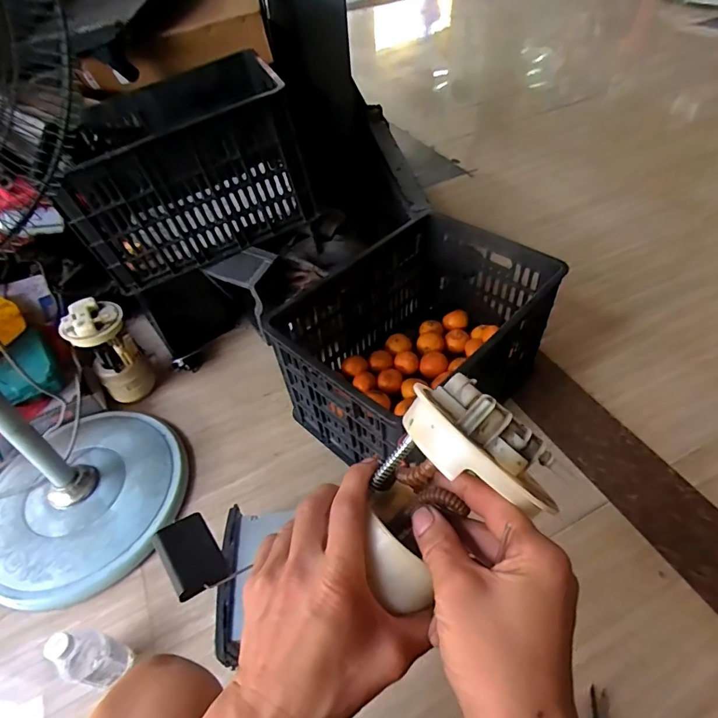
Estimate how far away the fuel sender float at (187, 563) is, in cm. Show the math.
Endpoints: (173, 522), (206, 588)
Actual size ~ 5.4 cm
Apparent size = sqrt((206 - 173)**2 + (588 - 522)**2) = 74 px
Focal length ~ 460 px
Distance from the camera = focal length * actual size / apparent size = 460 * 5.4 / 74 = 33.6 cm
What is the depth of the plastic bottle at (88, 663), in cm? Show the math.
Endpoints: (43, 645), (129, 668)
Actual size ~ 12.7 cm
Apparent size = sqrt((129 - 43)**2 + (668 - 645)**2) = 89 px
Distance from the camera = focal length * actual size / apparent size = 460 * 12.7 / 89 = 65.6 cm
